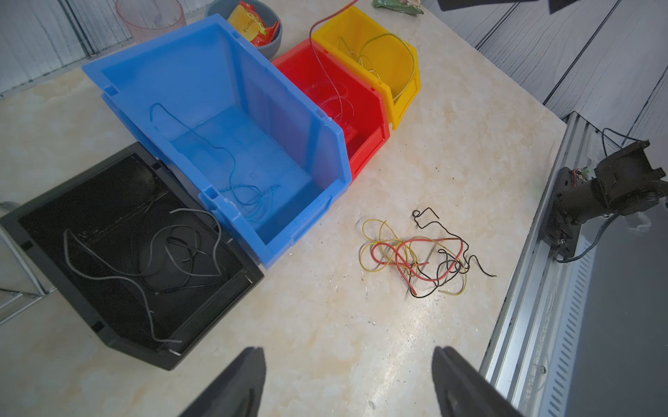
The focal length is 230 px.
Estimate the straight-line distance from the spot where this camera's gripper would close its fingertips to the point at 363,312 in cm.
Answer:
22.9

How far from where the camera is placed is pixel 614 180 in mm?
377

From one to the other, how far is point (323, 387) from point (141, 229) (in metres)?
0.277

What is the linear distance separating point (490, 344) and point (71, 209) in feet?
1.722

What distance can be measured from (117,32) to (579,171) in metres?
0.876

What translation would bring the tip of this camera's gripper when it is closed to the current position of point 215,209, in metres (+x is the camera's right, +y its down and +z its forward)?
(-0.116, -0.060, 0.119)

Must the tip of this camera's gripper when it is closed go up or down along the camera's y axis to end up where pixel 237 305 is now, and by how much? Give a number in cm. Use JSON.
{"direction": "down", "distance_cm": 4.5}

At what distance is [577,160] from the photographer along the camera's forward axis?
1.731 ft

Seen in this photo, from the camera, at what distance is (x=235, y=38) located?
0.266 meters

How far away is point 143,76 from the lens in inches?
9.66

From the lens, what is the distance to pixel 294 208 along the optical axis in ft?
1.093

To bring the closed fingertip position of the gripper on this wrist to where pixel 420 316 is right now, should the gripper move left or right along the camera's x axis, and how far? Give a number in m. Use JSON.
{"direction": "right", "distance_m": 0.110}

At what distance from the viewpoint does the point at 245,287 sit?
0.260 m

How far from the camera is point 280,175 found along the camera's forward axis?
34.4 centimetres

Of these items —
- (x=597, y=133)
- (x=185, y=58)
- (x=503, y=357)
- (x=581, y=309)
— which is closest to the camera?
(x=185, y=58)

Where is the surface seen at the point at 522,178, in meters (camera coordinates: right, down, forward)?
(0.365, -0.081, 0.473)

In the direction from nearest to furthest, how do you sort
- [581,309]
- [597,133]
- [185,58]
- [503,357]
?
[185,58], [503,357], [581,309], [597,133]

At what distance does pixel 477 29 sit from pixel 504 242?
1.748 ft

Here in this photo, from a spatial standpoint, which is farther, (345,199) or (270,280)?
(345,199)

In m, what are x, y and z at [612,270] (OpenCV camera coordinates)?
(0.519, 0.088, 0.447)

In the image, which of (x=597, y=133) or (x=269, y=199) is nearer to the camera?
(x=269, y=199)

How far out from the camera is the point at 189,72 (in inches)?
11.03

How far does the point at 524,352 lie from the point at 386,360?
221 mm

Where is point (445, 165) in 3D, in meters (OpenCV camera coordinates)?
(0.192, -0.096, 0.434)

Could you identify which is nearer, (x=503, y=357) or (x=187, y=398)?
(x=187, y=398)

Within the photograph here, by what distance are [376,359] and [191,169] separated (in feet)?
0.940

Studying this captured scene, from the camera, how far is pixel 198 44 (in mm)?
267
